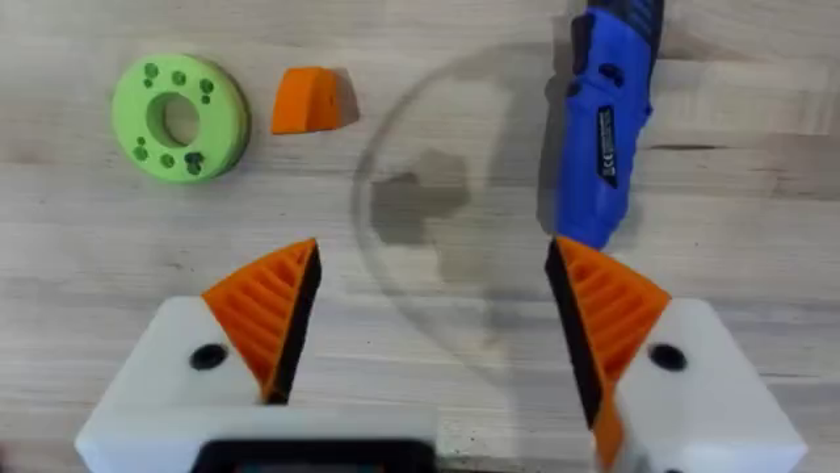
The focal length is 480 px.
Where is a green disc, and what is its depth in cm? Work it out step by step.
Position in the image: (164, 76)
Edges: (112, 118), (248, 118)
Apparent size = 248 - 112 = 136 px
Real size ≈ 9.2 cm
Depth = focal length × real size / apparent size = 480 × 9.2 / 136 = 32.5 cm
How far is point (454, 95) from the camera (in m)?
0.337
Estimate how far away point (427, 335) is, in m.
0.381
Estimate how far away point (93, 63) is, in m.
0.343
